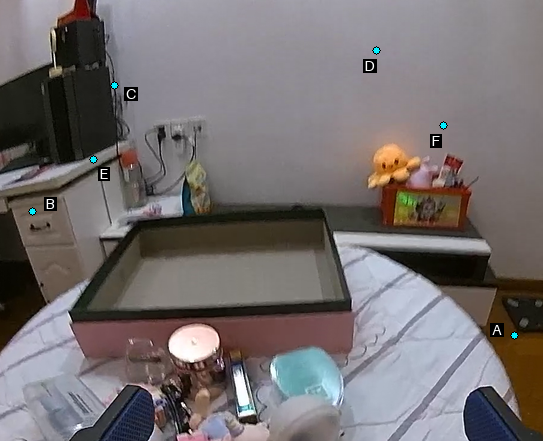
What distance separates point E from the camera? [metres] 1.32 m
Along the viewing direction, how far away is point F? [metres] 1.36 m
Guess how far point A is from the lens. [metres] 1.24 m
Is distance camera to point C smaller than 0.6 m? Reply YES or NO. NO
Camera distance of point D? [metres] 1.30 m
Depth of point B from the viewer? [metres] 1.18 m
